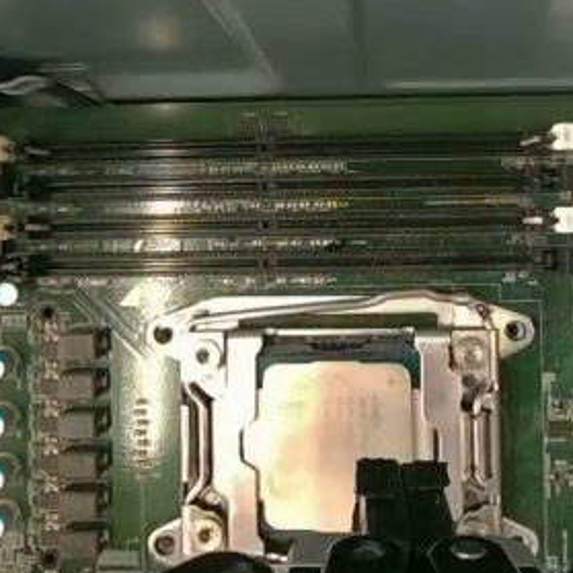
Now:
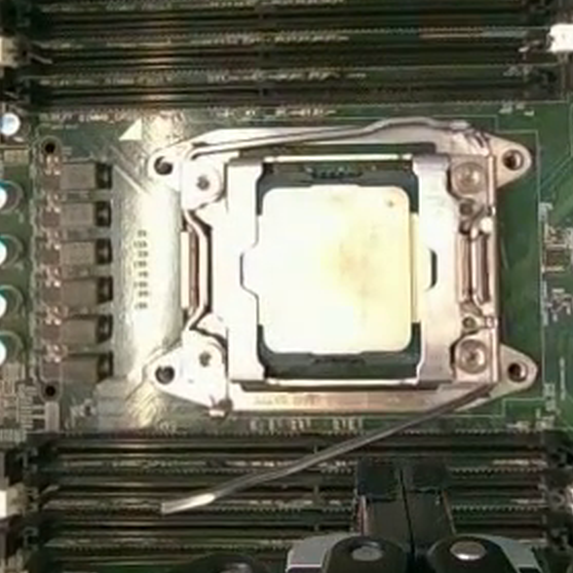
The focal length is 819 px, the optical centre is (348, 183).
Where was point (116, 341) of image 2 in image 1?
[115, 511]
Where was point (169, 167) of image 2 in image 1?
[168, 335]
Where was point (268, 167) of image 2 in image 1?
[268, 338]
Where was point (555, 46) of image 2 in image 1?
[559, 227]
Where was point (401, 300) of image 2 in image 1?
hidden
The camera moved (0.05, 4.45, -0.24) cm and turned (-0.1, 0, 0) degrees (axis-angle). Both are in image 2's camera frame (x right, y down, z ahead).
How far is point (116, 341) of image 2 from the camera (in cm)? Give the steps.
In image 1: (115, 511)
Lens distortion: small
Without the rotation = (115, 511) rotated by (0.1, 0, 0) degrees = (115, 509)
Parallax in y = 509 - 341 = 168 px
Pixels from centre = 509 - 183 = 326 px
Depth = (focal length × move down - pixels from centre × move ahead) / parallax = (819 × 4.45 - 326 × (-0.24)) / 168 = (3644.55 - (-78.24)) / 168 = 3722.79 / 168 = 22.2 cm
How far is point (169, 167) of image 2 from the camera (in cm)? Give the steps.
In image 1: (168, 335)
Lens distortion: small
Without the rotation = (168, 335) rotated by (0.1, 0, 0) degrees = (168, 334)
Parallax in y = 334 - 167 = 167 px
Pixels from centre = 334 - 183 = 151 px
Depth = (focal length × move down - pixels from centre × move ahead) / parallax = (819 × 4.45 - 151 × (-0.24)) / 167 = (3644.55 - (-36.24)) / 167 = 3680.79 / 167 = 22.0 cm
